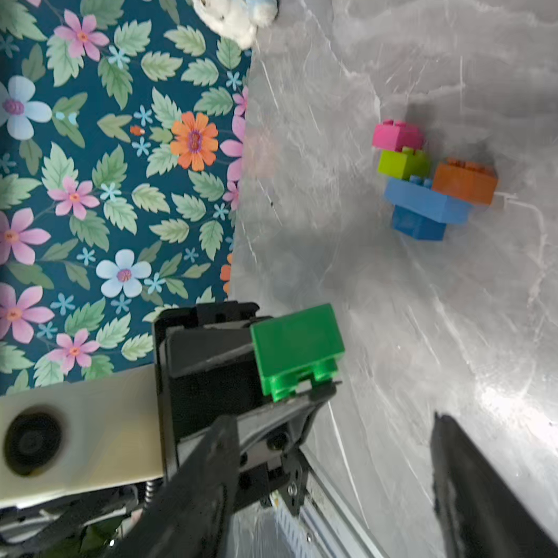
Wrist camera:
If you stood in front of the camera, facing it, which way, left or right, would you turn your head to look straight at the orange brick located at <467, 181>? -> left
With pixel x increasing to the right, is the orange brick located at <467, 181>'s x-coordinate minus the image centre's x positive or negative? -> positive
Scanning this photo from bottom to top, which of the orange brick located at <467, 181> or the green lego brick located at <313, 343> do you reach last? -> the orange brick
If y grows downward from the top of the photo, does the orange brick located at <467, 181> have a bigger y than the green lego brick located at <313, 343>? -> no
